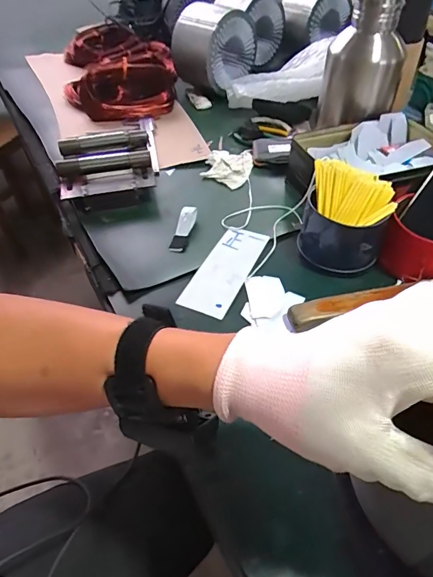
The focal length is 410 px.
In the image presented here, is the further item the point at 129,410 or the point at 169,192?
the point at 169,192

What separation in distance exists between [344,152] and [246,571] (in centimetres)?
57.4

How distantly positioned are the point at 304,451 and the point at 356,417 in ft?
0.111

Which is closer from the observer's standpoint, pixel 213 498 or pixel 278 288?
pixel 213 498

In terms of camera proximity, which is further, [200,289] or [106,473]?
[106,473]

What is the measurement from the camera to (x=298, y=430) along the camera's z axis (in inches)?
8.05

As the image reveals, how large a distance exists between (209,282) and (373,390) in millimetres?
316

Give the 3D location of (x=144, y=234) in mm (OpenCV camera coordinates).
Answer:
(-100, -75, 574)

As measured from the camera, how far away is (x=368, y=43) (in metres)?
0.640

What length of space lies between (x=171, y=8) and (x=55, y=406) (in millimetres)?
1055

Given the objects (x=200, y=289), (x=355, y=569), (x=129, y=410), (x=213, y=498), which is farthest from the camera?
(x=200, y=289)

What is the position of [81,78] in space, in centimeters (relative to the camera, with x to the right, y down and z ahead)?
(-28.3, -44.1, 87.2)

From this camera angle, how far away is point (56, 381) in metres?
0.267

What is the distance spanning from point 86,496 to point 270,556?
263 mm

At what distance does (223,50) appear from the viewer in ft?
2.750

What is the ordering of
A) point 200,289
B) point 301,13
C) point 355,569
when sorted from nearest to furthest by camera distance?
point 355,569
point 200,289
point 301,13

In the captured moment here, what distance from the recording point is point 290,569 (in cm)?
29.5

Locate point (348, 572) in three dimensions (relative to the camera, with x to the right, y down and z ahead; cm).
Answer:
(9.3, 20.0, 28.9)

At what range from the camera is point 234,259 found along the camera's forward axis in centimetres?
52.2

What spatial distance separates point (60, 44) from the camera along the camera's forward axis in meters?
1.262

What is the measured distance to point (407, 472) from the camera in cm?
18.2

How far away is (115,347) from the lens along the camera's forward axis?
26.4cm

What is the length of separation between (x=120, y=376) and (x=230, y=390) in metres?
0.074
